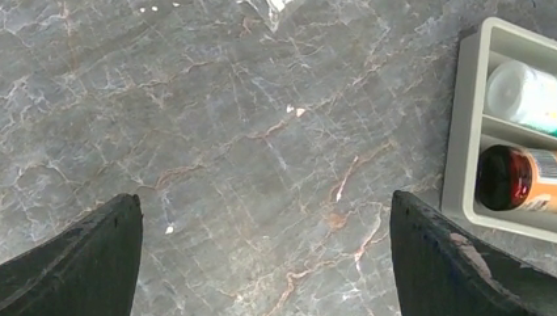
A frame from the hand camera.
depth at the spot at [304, 287] ... 14.0 in.
depth of the spot at [486, 302] ... 3.3 in.
the spot at [548, 184] distance from the spot at [304, 287] ... 6.9 in.
estimated 3D distance, the spot at [109, 24] to the spot at [486, 302] ... 11.6 in.
